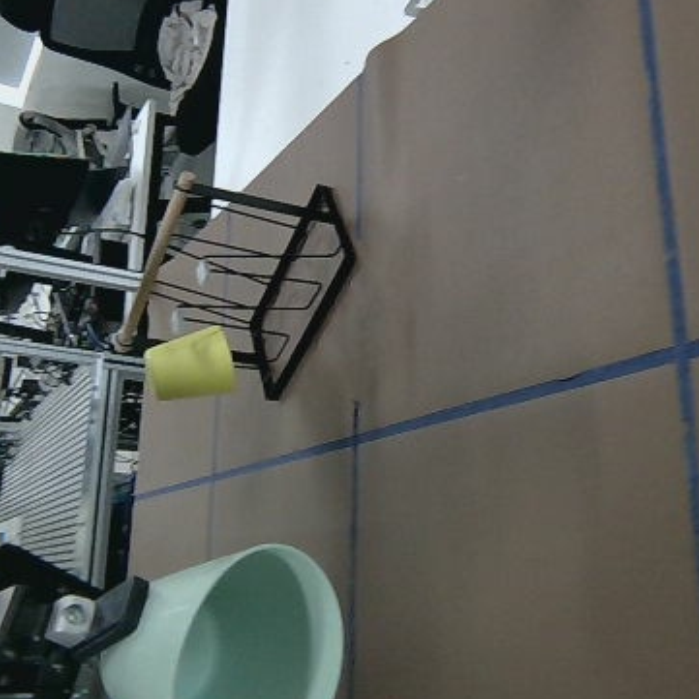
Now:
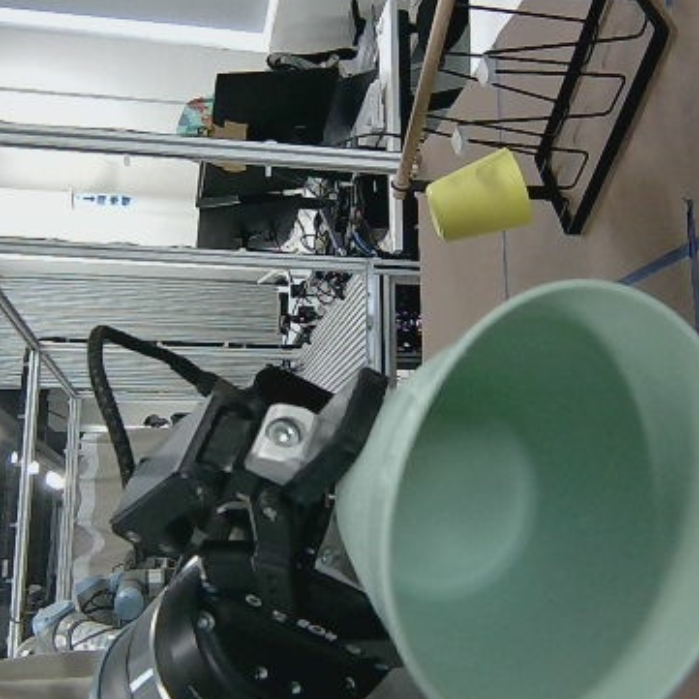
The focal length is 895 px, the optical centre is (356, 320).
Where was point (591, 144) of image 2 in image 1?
[292, 330]
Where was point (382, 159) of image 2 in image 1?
[119, 276]
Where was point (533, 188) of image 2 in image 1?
[244, 356]
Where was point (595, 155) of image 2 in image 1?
[294, 339]
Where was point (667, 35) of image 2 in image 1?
[354, 262]
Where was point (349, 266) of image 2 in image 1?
[78, 357]
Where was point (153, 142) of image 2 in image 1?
out of view
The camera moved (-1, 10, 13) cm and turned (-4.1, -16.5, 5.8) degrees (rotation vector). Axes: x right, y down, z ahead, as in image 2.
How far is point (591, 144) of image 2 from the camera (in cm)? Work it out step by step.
Match in image 1: (292, 330)
Lens distortion: small
Without the rotation = (292, 330) rotated by (4.1, 16.5, -5.8) degrees = (551, 258)
Parallax in y = 258 − 144 = 114 px
Pixels from centre = 258 − 320 = -62 px
Depth = (focal length × move down − pixels from centre × move ahead) ÷ parallax = (895 × 10 − (-62) × 13) ÷ 114 = (8950 − (-806)) ÷ 114 = 9756 ÷ 114 = 85.6 cm
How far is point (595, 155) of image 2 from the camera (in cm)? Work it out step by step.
Match in image 1: (294, 339)
Lens distortion: small
Without the rotation = (294, 339) rotated by (4.1, 16.5, -5.8) degrees = (554, 267)
Parallax in y = 267 − 155 = 112 px
Pixels from centre = 267 − 320 = -53 px
Depth = (focal length × move down − pixels from centre × move ahead) ÷ parallax = (895 × 10 − (-53) × 13) ÷ 112 = (8950 − (-689)) ÷ 112 = 9639 ÷ 112 = 86.1 cm
